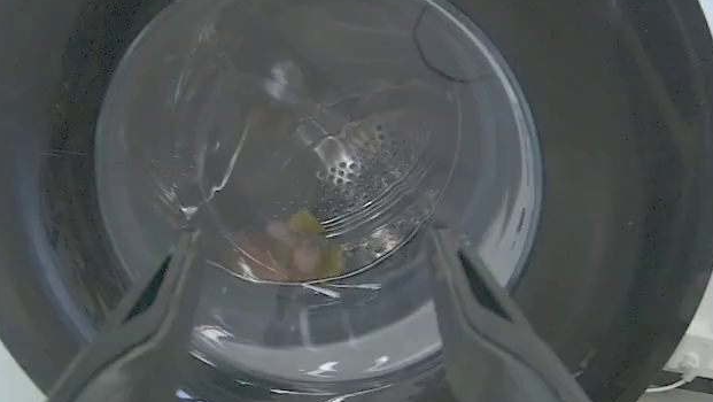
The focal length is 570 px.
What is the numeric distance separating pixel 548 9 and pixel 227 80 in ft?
0.74

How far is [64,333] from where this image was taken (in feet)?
1.32

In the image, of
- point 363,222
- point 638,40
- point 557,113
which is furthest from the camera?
point 363,222

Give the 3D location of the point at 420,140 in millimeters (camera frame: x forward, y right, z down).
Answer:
(442, 50, -46)

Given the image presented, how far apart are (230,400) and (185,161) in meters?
0.19

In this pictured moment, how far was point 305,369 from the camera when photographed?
0.46 m

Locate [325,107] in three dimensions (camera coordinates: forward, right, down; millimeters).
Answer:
(432, -24, -71)

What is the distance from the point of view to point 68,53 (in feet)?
1.18

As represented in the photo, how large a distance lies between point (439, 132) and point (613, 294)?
168 millimetres

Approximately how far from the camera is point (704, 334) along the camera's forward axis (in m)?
1.23

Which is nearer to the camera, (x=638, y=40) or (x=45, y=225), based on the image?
(x=638, y=40)

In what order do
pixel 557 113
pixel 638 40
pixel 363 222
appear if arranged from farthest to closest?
pixel 363 222 → pixel 557 113 → pixel 638 40

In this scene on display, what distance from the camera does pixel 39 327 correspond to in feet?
1.31

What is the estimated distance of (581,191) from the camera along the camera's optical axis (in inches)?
15.40

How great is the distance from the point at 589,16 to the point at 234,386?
365 mm

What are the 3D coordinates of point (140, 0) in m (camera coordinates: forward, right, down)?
(0.365, -0.143, -0.133)

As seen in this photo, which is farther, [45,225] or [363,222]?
[363,222]

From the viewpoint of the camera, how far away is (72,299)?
1.322ft

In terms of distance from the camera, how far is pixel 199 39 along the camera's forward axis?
0.40m

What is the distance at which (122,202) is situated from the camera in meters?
0.43

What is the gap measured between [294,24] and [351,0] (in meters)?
0.04

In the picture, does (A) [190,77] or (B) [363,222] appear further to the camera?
(B) [363,222]

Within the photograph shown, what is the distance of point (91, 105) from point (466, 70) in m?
0.27
